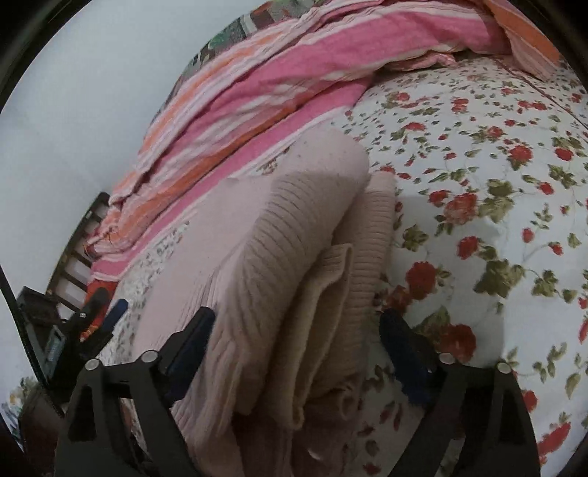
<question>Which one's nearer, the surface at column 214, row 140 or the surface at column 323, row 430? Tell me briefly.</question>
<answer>The nearer one is the surface at column 323, row 430.</answer>
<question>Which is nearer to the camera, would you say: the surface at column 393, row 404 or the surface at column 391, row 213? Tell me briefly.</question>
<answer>The surface at column 393, row 404 is in front.</answer>
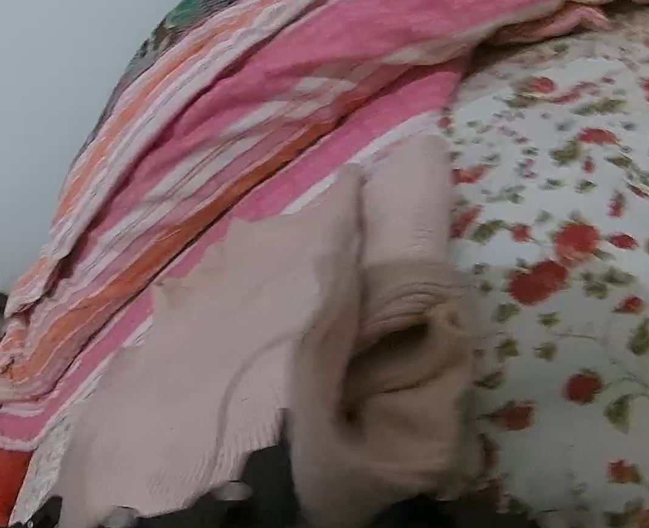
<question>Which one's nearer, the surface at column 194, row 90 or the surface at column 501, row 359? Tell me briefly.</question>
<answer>The nearer one is the surface at column 501, row 359.</answer>
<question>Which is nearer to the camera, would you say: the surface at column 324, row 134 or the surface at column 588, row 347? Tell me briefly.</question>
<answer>The surface at column 588, row 347 is in front.</answer>
